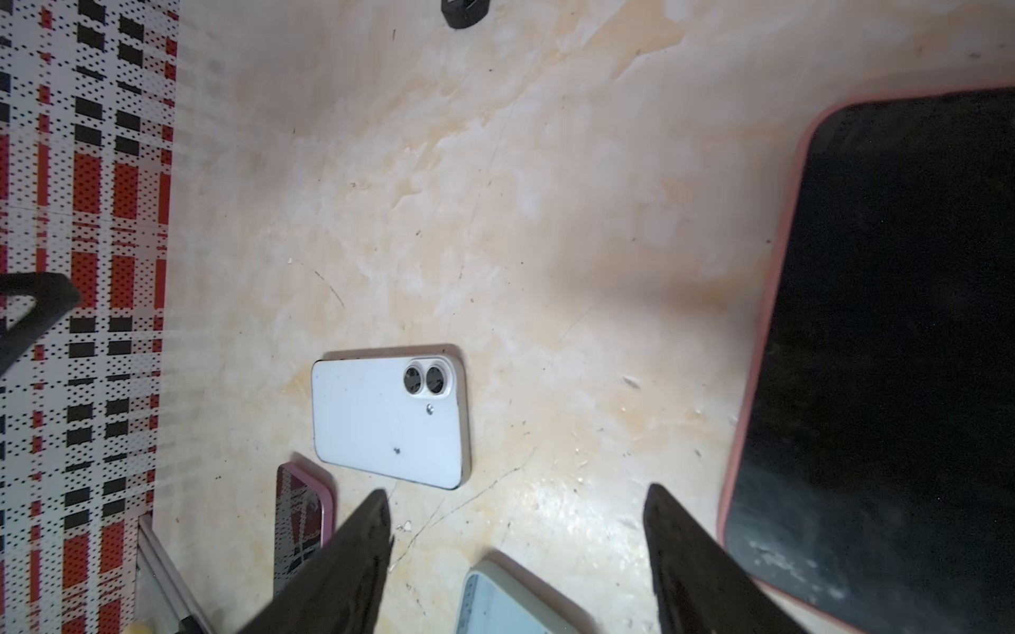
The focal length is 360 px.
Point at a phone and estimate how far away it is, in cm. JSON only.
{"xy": [389, 403], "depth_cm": 22.4}
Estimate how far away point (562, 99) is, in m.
0.17
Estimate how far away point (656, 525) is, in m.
0.09
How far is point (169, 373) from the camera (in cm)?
46.7
